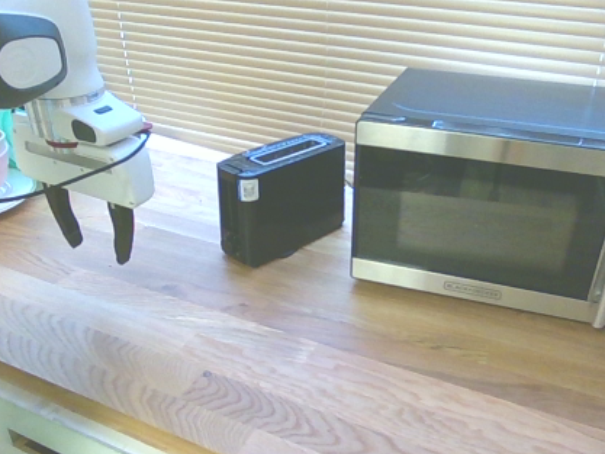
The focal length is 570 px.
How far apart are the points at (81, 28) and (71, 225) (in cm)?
26.8
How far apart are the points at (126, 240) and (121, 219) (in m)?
0.04
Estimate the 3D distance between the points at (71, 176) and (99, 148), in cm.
8.4
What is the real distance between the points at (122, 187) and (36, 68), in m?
0.15
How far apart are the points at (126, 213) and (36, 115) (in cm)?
14.7
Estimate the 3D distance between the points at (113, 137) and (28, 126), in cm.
14.4
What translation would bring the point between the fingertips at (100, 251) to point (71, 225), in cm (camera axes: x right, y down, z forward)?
-3.7, -3.4, -0.3
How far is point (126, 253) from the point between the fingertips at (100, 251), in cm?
5.1
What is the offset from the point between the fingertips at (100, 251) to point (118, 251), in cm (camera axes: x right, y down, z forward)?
3.6, -0.1, -3.7
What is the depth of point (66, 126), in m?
0.62
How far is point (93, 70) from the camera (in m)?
0.62
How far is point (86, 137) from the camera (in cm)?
61.6
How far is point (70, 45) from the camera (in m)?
0.59
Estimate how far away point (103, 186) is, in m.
0.66
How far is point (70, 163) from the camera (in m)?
0.67
